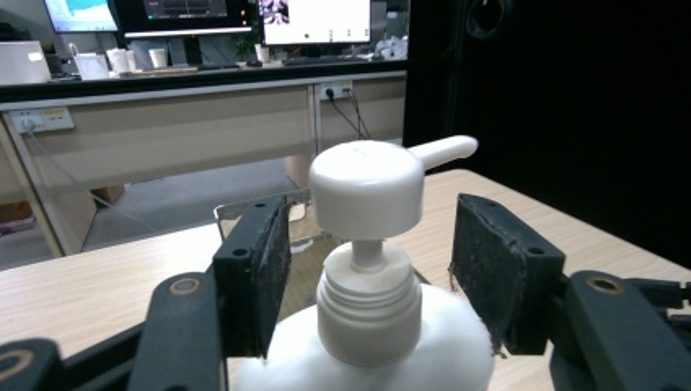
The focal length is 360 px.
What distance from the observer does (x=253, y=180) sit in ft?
7.764

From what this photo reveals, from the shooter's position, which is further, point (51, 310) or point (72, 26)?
point (72, 26)

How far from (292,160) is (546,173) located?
4.482 feet

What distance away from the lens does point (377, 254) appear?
0.316ft

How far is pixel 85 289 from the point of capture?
426mm

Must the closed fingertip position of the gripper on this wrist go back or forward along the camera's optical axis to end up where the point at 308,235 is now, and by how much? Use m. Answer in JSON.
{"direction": "forward", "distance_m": 0.326}

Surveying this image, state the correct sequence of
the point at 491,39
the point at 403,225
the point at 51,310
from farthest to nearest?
the point at 491,39
the point at 51,310
the point at 403,225

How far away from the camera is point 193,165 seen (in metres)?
1.585

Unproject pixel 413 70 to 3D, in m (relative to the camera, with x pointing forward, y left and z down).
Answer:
(1.388, -0.264, -0.492)

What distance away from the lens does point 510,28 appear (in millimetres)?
1209

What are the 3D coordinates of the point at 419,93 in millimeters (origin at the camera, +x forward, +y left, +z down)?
(1454, -304, -422)

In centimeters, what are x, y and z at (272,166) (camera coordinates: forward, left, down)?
(257.9, 53.0, -21.2)

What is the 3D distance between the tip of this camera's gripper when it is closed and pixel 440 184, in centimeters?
58.0

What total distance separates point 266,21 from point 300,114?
51.1cm

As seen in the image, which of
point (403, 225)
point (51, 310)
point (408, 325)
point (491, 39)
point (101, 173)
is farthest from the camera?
point (101, 173)

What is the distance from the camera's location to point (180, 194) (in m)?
2.175

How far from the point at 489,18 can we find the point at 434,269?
1.143m

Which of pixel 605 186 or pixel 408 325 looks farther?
pixel 605 186

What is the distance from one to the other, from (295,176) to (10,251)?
1403 mm

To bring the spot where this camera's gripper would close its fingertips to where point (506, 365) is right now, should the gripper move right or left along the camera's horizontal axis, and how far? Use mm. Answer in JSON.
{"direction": "right", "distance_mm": 141}

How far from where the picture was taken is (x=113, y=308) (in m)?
0.394

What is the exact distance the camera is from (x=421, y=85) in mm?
1439

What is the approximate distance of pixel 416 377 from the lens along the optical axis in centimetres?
11.2

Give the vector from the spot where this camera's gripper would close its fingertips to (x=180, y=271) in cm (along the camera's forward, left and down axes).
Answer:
(34.0, 22.3, 8.9)

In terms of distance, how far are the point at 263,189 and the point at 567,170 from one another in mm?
1656

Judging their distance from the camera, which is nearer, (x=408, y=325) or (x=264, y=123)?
(x=408, y=325)

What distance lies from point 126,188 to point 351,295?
2559 mm
